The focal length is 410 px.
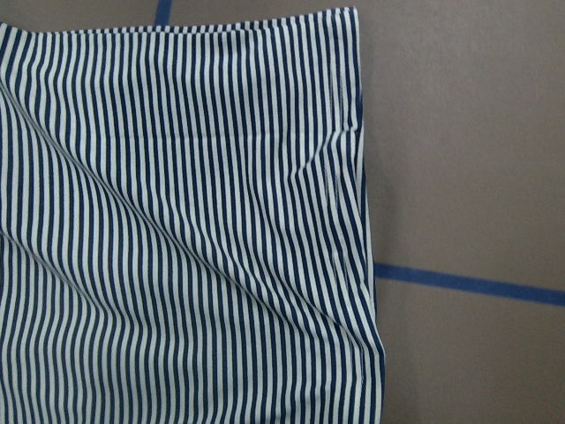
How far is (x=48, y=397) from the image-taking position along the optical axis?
0.866ft

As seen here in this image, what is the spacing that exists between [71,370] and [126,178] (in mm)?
129

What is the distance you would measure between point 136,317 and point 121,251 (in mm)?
44

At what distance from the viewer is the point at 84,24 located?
287 millimetres

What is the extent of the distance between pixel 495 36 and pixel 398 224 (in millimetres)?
143

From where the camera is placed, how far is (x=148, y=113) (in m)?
0.274

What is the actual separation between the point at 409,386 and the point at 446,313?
0.053 m

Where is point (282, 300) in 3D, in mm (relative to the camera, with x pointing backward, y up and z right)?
(-254, -56, -1)

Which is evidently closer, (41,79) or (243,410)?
(243,410)

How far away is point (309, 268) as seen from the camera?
0.256 meters

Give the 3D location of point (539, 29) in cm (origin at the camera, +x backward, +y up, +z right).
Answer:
(-27.3, 12.2, 17.2)

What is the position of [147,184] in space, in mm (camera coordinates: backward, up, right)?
(-270, 18, -90)

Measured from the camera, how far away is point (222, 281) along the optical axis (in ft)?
0.848

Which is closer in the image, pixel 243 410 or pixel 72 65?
pixel 243 410

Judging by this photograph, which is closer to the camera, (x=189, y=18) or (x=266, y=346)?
(x=266, y=346)

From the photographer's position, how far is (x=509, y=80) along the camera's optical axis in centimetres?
27.2

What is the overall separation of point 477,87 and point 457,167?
5.5cm

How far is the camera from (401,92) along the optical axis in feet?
0.901

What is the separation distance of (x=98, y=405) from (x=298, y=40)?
272 mm

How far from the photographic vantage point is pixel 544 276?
26.3 cm

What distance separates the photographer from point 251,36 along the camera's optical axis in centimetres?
27.5
